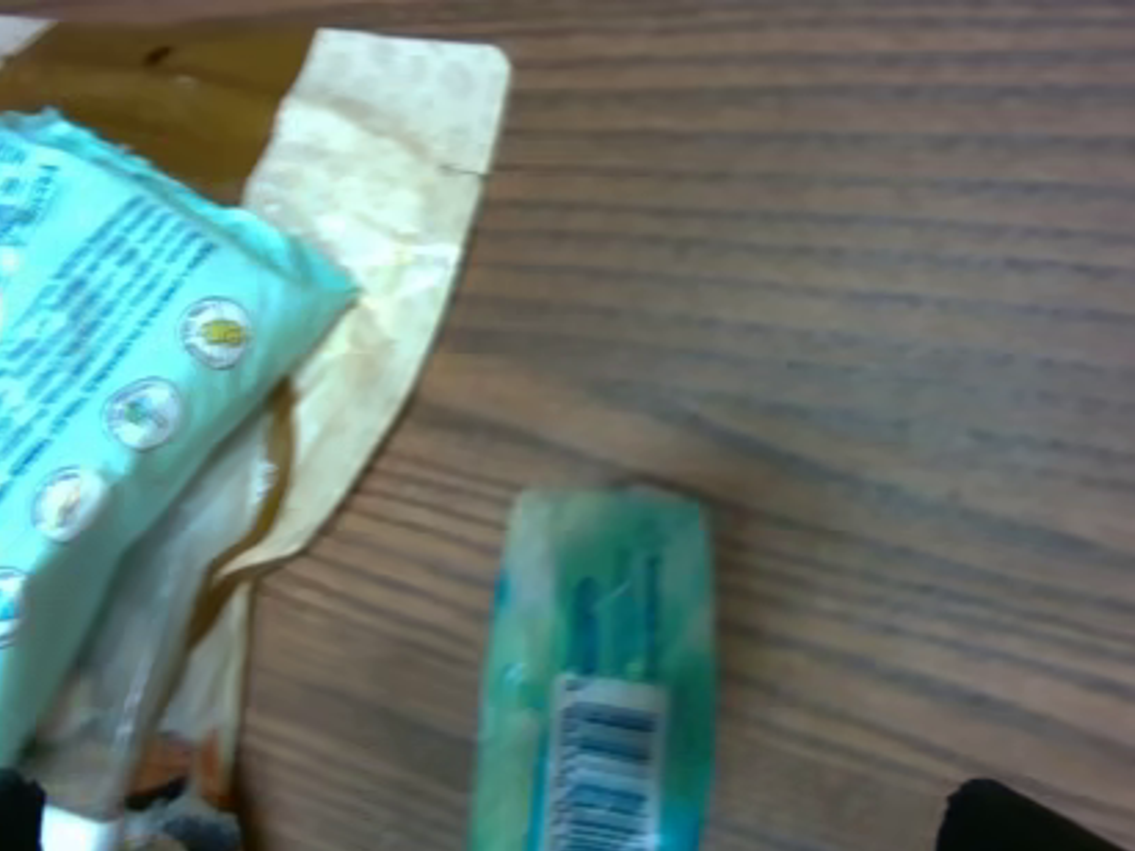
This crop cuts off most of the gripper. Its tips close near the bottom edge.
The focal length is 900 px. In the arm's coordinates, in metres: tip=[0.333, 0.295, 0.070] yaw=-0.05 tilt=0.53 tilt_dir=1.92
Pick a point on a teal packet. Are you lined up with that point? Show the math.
Teal packet: at (597, 714)
Spot straight below the gripper: (563, 755)
Gap right in the image ~ 0.005 m
Gap up in the image ~ 0.006 m
Image right, in the arm's axes = (cos(yaw), sin(yaw)) = (cos(-0.05), sin(-0.05)) = (0.999, -0.050)
Image up, in the arm's axes = (-sin(yaw), cos(yaw)) = (0.050, 0.999)
Move = gap right * image right + gap up * image up = 0.005 * (0.999, -0.050) + 0.006 * (0.050, 0.999) = (0.005, 0.006) m
Goal = tip + move = (0.333, 0.295) + (0.005, 0.006) = (0.338, 0.301) m
Distance to move = sqrt(0.005**2 + 0.006**2) = 0.008 m
Lined up (within 0.02 m)? 0.008 < 0.02, so yes
